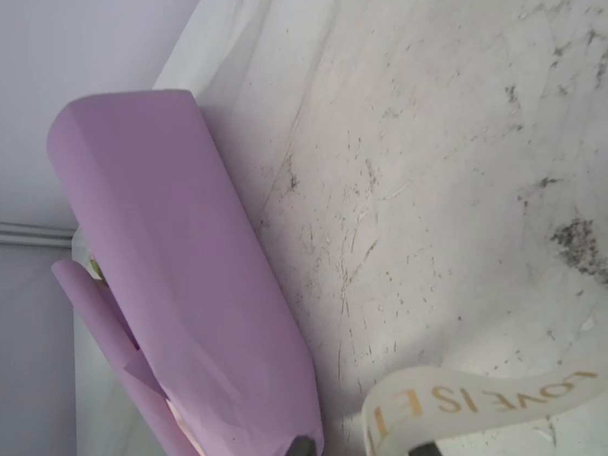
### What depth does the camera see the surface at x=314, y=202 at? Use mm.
251

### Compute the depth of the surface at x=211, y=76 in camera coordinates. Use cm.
38.6

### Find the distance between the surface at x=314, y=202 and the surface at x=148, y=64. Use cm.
36.4

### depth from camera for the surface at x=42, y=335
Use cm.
71.2

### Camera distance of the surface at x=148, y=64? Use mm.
501

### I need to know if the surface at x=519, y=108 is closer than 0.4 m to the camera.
yes

